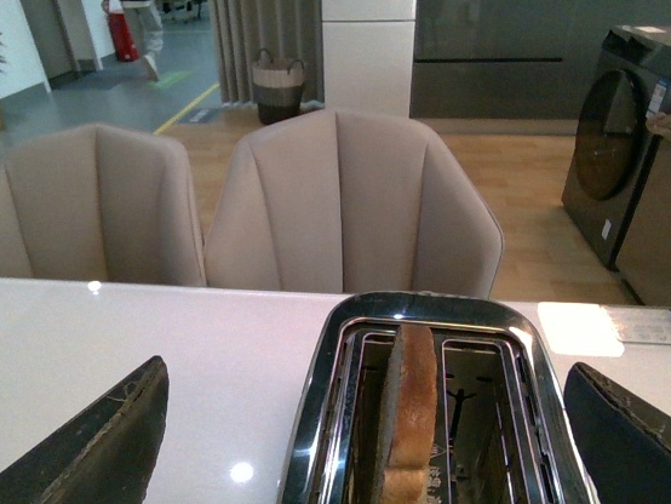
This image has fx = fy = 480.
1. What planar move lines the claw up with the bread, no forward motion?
Right by 1.2 inches, down by 3.8 inches.
